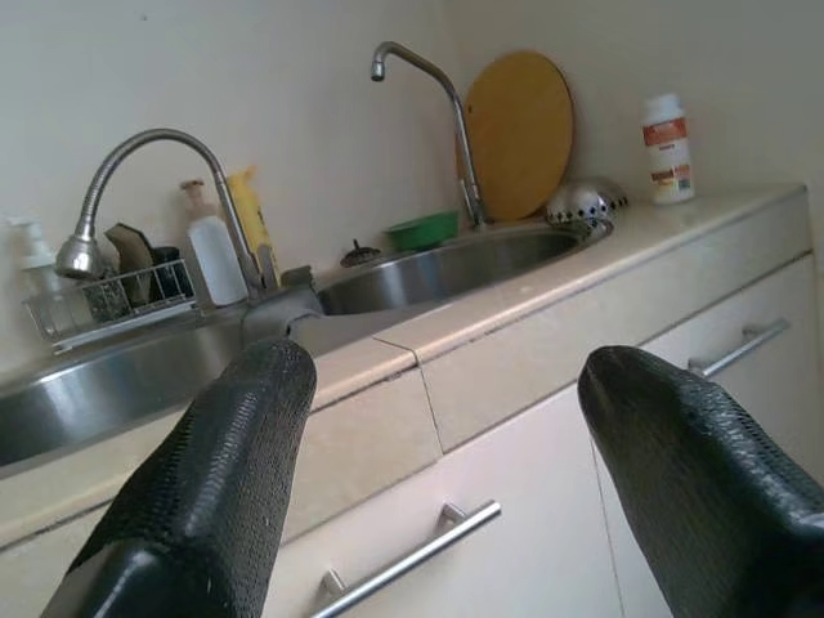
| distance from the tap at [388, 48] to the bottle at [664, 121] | 416 mm |
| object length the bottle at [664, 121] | 137 mm |
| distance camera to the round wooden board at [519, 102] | 903 mm |
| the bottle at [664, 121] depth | 664 mm |
